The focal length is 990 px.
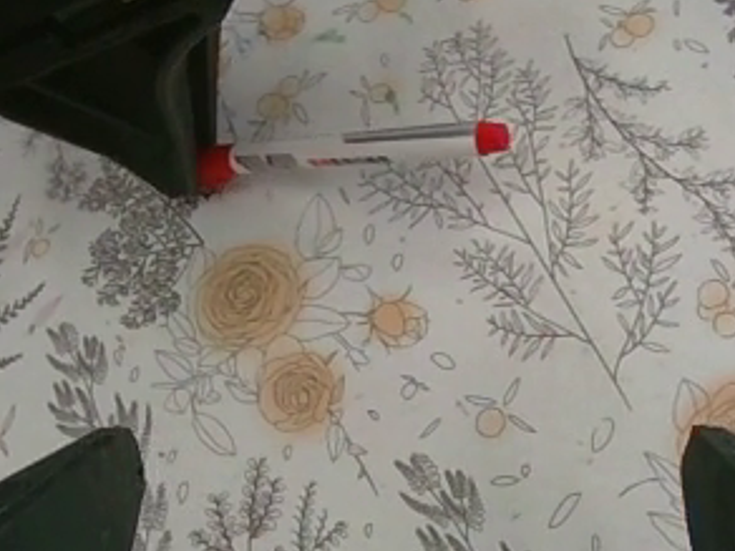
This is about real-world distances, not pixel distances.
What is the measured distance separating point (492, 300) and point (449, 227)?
1.23 inches

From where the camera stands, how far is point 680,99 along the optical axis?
1.064 feet

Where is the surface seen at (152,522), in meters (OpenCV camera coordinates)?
(-0.069, 0.079, 0.316)

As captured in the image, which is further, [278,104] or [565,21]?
[278,104]

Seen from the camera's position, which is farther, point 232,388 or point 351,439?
point 232,388

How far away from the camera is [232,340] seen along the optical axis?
33.6 centimetres

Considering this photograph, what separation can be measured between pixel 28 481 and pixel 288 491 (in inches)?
7.50

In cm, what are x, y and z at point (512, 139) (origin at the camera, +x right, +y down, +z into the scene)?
(4.9, -4.6, 33.7)

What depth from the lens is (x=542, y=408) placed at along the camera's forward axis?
293mm

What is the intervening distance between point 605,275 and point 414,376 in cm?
6.8

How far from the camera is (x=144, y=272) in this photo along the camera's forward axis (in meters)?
0.360

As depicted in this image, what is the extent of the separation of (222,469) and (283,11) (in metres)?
0.183

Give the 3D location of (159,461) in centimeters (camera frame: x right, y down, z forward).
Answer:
(-6.8, 6.1, 32.5)

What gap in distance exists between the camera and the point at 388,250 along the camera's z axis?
333 mm

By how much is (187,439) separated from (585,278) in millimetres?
139

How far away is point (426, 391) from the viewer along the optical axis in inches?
12.09

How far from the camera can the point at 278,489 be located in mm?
308

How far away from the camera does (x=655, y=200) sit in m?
0.312

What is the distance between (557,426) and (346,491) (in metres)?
0.067

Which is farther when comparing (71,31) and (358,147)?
(358,147)

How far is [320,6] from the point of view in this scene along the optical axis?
38.9 cm

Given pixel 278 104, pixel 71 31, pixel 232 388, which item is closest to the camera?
pixel 71 31

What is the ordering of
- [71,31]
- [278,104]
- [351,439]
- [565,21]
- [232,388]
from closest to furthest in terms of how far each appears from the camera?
[71,31] < [351,439] < [232,388] < [565,21] < [278,104]
